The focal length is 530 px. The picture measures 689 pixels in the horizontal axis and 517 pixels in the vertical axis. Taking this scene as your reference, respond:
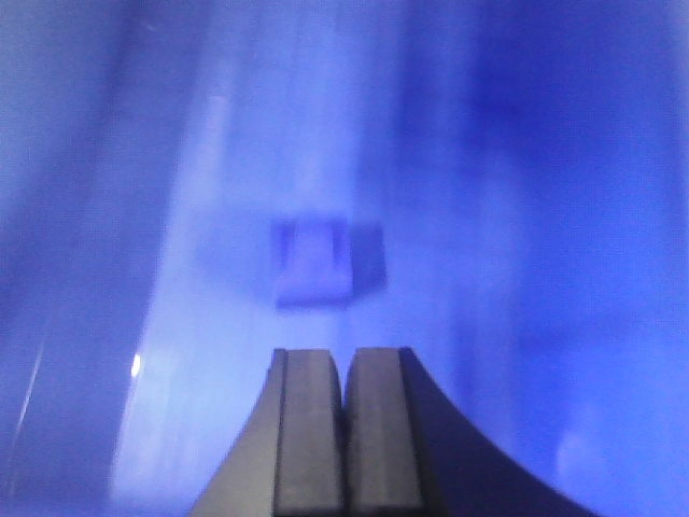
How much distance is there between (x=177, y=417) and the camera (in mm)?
325

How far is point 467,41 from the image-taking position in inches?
18.65

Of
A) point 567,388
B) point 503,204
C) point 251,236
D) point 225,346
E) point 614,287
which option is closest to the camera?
point 614,287

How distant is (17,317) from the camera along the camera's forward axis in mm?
329

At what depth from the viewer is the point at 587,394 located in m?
0.285

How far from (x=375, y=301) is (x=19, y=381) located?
22.7 centimetres

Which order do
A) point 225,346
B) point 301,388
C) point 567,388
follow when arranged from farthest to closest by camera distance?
point 225,346 > point 567,388 > point 301,388

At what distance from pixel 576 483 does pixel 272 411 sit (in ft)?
0.832

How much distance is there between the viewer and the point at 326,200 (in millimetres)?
401

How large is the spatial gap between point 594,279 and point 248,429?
0.258m

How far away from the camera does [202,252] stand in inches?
14.58

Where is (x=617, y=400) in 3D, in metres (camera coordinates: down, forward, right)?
(0.078, 0.260, 0.132)

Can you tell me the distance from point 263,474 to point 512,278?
0.340 meters

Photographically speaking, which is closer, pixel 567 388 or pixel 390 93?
pixel 567 388

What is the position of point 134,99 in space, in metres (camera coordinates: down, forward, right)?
(-0.106, 0.404, -0.159)

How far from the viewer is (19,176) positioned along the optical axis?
288 millimetres

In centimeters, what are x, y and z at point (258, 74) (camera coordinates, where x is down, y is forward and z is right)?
(-13.3, 43.0, -7.0)

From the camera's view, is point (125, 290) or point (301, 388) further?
point (125, 290)

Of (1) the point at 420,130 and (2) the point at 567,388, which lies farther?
(1) the point at 420,130

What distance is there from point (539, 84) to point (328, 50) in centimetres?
17.2

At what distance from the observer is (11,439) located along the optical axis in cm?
30.8

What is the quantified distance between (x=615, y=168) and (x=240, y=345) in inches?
9.74

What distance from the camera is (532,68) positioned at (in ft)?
1.405
